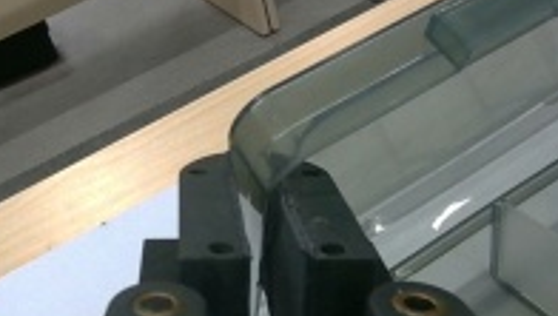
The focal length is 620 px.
Q1. Between the spot at pixel column 459, row 217 and the spot at pixel column 365, row 89, what's closest to the camera?
A1. It looks like the spot at pixel column 365, row 89 is nearer.

Q2. Under 1 m from the camera, the spot at pixel column 212, row 7? Reply YES or NO.
A2. NO

Q3. Tell me the distance from the viewpoint to the spot at pixel column 519, row 237.
A3. 0.221 m.

Q4. Could you tell me how far apart the spot at pixel column 365, row 89 and the spot at pixel column 118, row 61 really are?
A4. roughly 1.898 m

Q5. Depth estimate for the spot at pixel column 118, row 61, please.
A5. Maybe 1.900 m.

Q6. need distance the spot at pixel column 459, row 217 to the spot at pixel column 437, row 152
A6. Around 0.065 m, point to point.

